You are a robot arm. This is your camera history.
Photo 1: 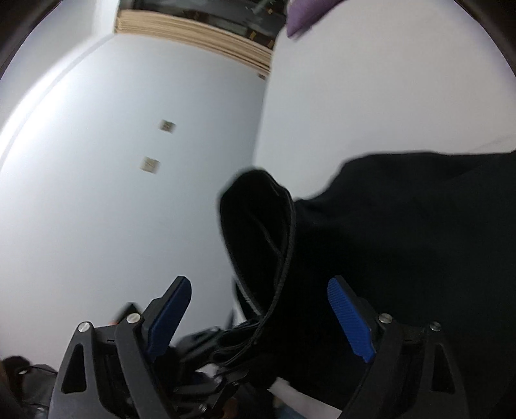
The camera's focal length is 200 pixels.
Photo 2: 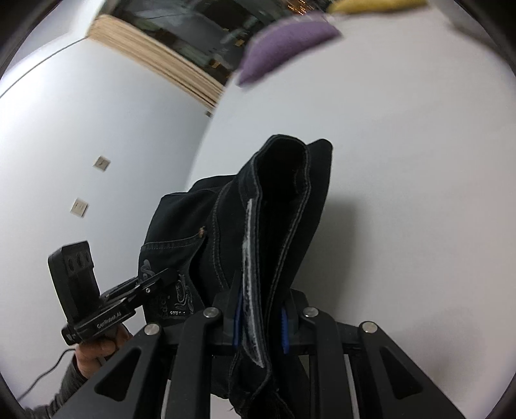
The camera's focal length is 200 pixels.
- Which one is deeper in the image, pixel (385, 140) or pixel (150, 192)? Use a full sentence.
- For pixel (150, 192) versus pixel (385, 140), the deeper object is pixel (150, 192).
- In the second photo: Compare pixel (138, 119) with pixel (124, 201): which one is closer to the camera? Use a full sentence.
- Of pixel (138, 119) and pixel (124, 201), the lower depth value goes to pixel (124, 201).
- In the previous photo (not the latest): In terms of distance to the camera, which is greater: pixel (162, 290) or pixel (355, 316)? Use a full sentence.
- Ranking pixel (162, 290) and pixel (355, 316) by depth, the farther comes out as pixel (162, 290).
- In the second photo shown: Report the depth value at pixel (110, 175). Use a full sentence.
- Pixel (110, 175) is at a depth of 1.108 m.
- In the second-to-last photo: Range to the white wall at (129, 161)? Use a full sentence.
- The distance from the camera to the white wall at (129, 161) comes out to 1.139 m.
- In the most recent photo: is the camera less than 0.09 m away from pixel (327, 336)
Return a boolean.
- True
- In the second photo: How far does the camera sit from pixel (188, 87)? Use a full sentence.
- The camera is separated from pixel (188, 87) by 1.891 m.
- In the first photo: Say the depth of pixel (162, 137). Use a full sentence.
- Pixel (162, 137) appears at a camera distance of 1.295 m.
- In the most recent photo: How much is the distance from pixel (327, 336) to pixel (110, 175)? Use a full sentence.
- The 3D distance between pixel (327, 336) and pixel (110, 175) comes to 1.564 m.
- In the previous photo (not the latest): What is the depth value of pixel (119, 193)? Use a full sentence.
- Pixel (119, 193) lies at roughly 1.079 m from the camera.
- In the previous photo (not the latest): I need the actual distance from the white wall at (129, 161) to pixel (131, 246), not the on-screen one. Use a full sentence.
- Pixel (131, 246) lies at a distance from the white wall at (129, 161) of about 0.599 m.
